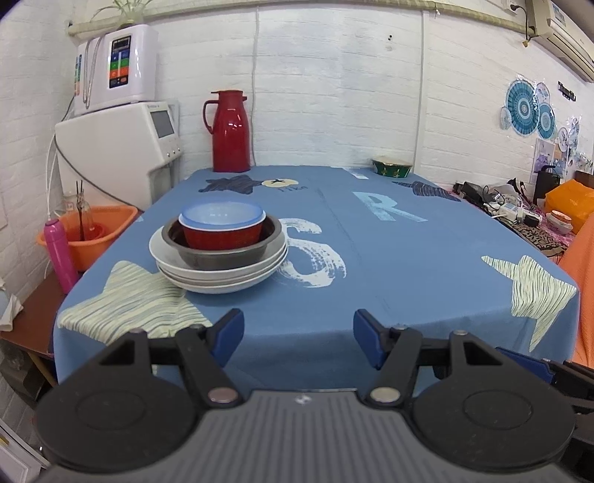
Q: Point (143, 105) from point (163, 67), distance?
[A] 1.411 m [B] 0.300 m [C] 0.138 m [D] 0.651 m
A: B
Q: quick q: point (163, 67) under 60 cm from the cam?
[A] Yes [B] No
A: B
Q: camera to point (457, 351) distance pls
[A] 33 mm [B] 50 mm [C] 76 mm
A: C
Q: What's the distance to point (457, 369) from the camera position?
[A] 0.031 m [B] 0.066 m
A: B
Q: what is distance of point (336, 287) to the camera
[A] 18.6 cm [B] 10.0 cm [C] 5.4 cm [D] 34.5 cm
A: D
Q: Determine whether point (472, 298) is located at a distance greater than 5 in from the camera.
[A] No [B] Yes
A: B
